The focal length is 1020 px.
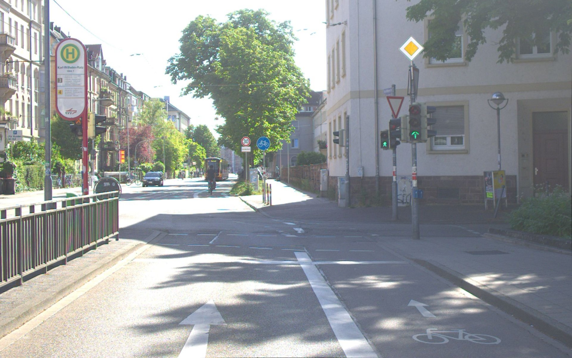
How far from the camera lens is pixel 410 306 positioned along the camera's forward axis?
11.7 metres

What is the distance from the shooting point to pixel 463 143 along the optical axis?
3576 cm

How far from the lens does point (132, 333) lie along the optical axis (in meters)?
9.65

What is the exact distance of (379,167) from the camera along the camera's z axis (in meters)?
36.3

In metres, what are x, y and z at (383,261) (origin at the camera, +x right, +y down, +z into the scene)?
(1.74, 1.49, 17.91)

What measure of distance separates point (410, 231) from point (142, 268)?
10926 mm

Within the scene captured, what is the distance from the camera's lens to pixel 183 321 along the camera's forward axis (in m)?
10.3

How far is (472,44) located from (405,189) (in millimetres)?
5501

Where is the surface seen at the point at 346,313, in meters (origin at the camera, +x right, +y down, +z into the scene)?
(0.68, 1.48, 11.10)

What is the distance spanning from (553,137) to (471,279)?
22.1m

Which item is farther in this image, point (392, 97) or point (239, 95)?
point (239, 95)

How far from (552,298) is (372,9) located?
2584cm

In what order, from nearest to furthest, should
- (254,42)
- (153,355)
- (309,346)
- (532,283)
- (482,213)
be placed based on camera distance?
(153,355) → (309,346) → (532,283) → (482,213) → (254,42)

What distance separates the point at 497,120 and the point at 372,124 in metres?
4.42

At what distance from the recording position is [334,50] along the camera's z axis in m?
48.1

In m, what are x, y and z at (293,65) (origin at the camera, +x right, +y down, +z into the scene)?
(0.72, -8.27, 77.70)

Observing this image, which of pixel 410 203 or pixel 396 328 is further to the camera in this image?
pixel 410 203

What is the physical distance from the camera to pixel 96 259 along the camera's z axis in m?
16.4

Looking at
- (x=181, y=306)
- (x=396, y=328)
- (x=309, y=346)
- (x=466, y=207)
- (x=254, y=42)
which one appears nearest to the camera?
(x=309, y=346)

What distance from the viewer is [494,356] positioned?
860 cm

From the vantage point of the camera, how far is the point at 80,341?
929 cm

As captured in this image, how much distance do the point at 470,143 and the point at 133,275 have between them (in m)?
22.6
